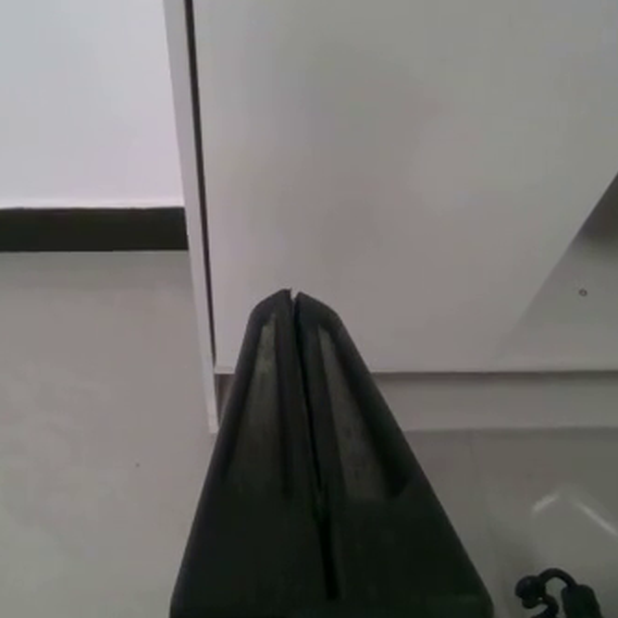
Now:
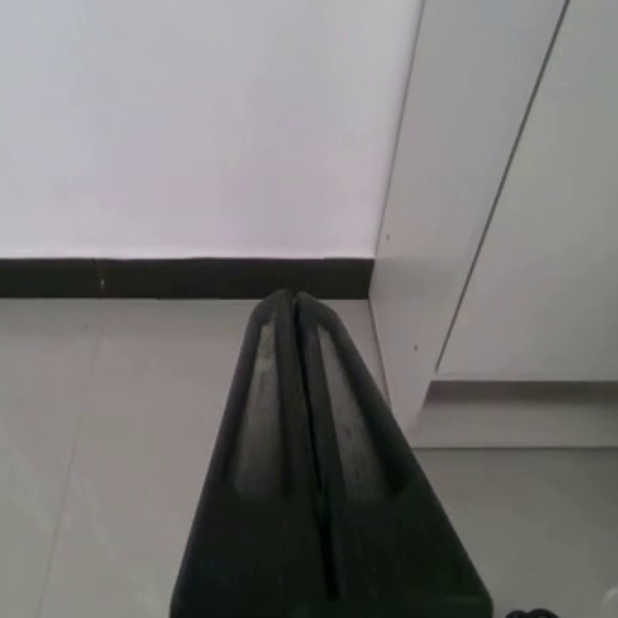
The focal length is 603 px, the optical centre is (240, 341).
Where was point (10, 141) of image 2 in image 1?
out of view
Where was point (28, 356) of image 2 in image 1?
out of view
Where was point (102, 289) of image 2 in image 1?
out of view
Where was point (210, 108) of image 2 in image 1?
out of view
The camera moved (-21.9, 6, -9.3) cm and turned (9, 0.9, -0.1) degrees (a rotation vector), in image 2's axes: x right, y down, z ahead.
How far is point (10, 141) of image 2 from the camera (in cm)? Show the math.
Match in image 1: out of view, so can't triangulate
Estimated depth ≈ 65.2 cm
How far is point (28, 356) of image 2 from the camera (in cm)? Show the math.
Match in image 1: out of view, so can't triangulate
Estimated depth ≈ 74.3 cm
